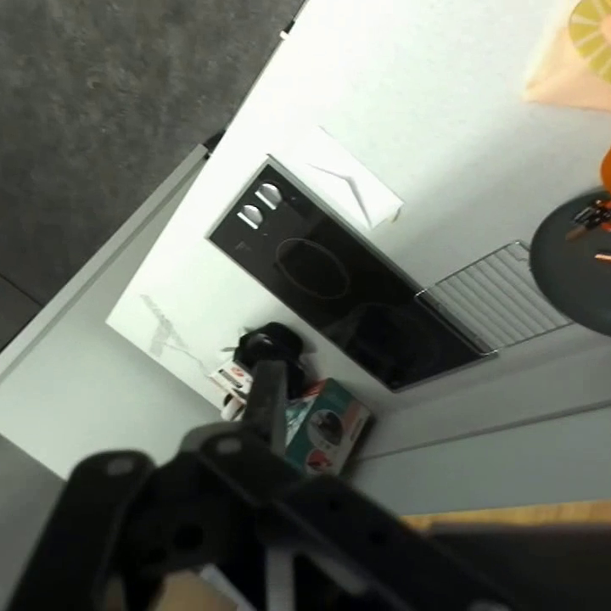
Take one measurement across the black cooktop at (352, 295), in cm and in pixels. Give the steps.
Physical size ~ 48.8 cm
Endpoints: (239, 198), (442, 373)
Size in the image = sqrt((442 - 239)**2 + (373 - 198)**2) = 268 px
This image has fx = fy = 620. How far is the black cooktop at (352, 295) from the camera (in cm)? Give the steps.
Distance from the camera = focal length * physical size / size in the image = 620 * 48.8 / 268 = 112.9 cm
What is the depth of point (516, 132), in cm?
72.7
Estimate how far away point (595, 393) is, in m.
0.89
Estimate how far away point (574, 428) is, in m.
0.88
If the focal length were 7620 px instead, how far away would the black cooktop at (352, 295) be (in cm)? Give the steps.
Distance from the camera = focal length * physical size / size in the image = 7620 * 48.8 / 268 = 1387.5 cm
